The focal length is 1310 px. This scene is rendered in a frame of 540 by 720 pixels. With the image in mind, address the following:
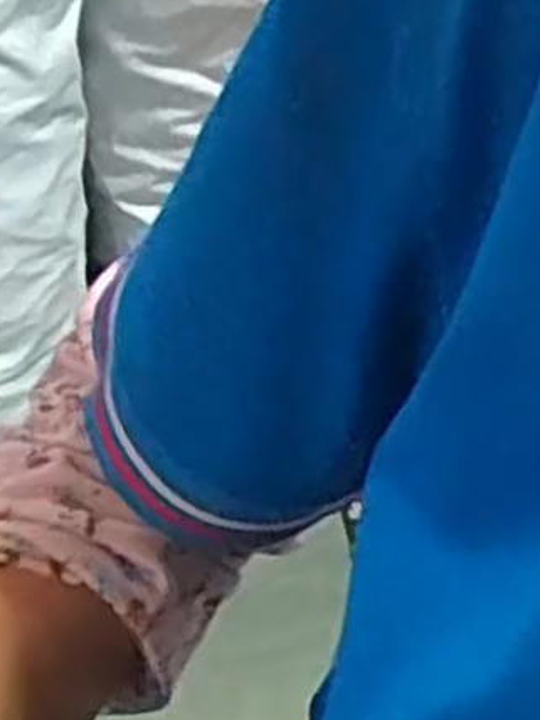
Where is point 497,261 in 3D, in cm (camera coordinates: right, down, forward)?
(3.4, -1.5, 20.6)

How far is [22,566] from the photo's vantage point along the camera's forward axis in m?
0.34

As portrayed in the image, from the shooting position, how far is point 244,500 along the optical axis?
32.9cm

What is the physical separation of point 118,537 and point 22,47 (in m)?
1.04

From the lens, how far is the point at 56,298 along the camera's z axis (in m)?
1.54

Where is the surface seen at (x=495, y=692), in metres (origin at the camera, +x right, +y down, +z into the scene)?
(0.036, 0.052, 0.204)

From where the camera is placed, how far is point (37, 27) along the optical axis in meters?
1.32

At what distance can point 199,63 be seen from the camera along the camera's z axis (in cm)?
154.6

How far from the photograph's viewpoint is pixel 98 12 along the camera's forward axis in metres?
1.43

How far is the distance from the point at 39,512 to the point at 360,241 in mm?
134

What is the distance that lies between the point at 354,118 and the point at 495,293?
51 millimetres

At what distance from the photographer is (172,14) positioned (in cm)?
145.7

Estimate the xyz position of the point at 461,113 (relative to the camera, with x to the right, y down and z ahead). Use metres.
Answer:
(0.032, -0.040, 0.228)

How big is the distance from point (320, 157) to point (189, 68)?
1329 millimetres

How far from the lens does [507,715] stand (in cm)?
20.3

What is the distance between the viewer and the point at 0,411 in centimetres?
152.5

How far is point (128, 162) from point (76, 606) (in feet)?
4.37

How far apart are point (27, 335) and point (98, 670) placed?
1.19m
